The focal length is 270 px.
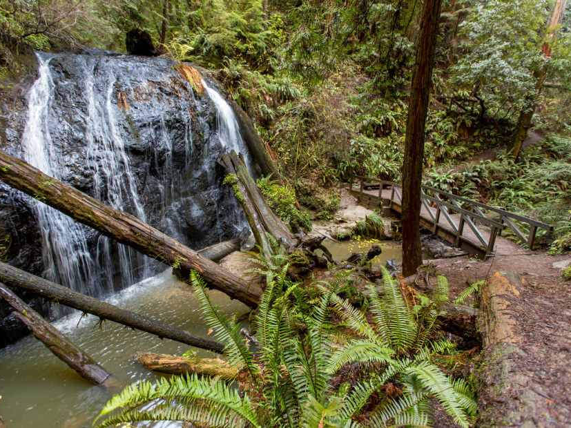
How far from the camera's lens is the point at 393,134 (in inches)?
542

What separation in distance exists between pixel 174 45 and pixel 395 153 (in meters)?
10.8

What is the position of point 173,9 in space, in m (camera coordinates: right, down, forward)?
(-5.17, -9.46, 12.28)

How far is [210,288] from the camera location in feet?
14.2

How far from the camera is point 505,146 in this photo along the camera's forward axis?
14311 mm

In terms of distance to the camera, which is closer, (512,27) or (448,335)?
(448,335)

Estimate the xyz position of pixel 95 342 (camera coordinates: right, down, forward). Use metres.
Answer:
(-3.14, 2.12, 4.37)

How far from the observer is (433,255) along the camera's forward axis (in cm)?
784

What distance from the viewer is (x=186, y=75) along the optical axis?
27.4 ft

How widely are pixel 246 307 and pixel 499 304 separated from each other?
4023 millimetres

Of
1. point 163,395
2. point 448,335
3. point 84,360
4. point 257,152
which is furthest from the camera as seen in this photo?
point 257,152

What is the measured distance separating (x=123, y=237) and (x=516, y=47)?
48.5 ft

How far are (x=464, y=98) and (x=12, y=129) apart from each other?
60.1ft

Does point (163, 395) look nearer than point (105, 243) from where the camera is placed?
Yes

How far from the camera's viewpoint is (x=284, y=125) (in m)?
10.8

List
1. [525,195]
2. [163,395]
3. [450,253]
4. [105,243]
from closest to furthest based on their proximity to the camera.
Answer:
[163,395] < [105,243] < [450,253] < [525,195]

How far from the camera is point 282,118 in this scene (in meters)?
10.9

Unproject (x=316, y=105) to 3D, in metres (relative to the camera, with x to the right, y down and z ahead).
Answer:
(1.30, -4.53, 11.24)

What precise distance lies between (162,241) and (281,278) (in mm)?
2363

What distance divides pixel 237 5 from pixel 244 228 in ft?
31.7

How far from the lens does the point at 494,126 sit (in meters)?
14.7

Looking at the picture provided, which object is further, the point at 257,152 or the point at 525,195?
the point at 525,195

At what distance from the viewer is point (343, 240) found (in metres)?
8.94
